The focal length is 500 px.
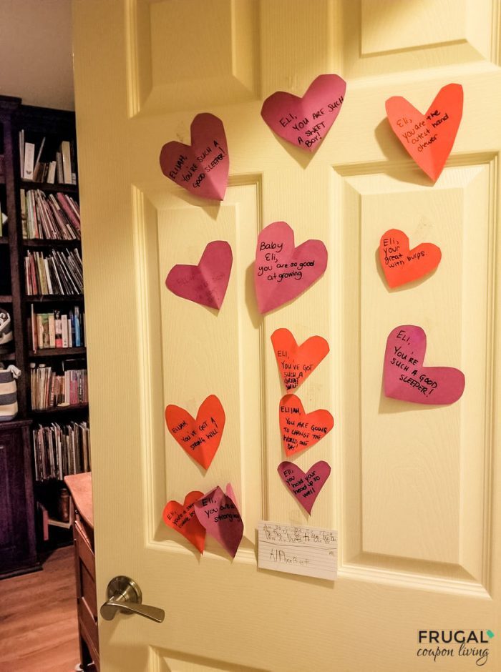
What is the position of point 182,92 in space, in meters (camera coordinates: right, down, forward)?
(-0.12, -0.42, 0.87)

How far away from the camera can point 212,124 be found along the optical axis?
0.85 meters

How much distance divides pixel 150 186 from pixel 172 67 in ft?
0.67

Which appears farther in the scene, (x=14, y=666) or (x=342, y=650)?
(x=14, y=666)

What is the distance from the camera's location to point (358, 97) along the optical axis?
780 millimetres

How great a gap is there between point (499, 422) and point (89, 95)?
0.90 meters

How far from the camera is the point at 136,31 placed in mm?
897

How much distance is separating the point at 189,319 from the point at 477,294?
475 mm

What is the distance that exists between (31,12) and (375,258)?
1.98m

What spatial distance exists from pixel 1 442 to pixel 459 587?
8.72 feet

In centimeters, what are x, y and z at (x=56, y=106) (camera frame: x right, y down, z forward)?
(-116, -137, 301)

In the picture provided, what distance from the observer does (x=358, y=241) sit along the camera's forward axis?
803mm

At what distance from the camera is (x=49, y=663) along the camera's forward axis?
7.15ft

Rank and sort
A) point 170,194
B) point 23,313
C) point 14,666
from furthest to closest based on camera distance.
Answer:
point 23,313 → point 14,666 → point 170,194

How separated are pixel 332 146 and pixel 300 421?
17.7 inches

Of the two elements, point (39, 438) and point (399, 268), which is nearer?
point (399, 268)

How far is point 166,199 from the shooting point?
0.90 meters

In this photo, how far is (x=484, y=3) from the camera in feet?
2.37

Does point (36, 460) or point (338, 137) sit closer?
point (338, 137)

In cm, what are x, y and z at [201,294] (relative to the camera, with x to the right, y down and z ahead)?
(-9, -7, 89)

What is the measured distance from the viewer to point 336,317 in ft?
2.71

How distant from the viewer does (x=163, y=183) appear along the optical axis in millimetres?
900

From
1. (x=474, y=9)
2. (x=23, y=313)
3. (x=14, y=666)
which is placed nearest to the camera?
(x=474, y=9)
